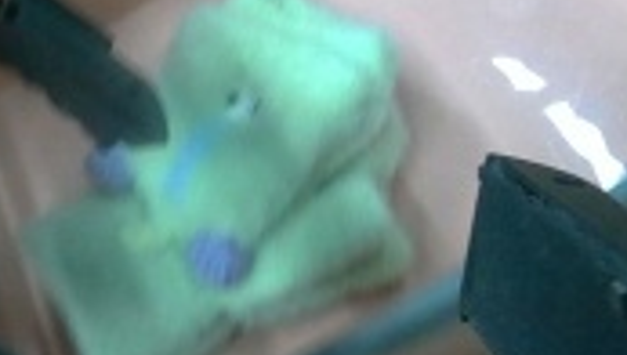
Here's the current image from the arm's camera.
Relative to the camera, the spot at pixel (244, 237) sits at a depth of 207 millimeters.
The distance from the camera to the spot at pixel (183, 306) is 206 millimeters.
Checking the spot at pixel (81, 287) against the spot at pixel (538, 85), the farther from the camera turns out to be the spot at pixel (538, 85).
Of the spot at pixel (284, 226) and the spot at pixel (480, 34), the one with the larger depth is the spot at pixel (480, 34).
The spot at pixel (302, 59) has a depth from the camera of 211 millimeters.
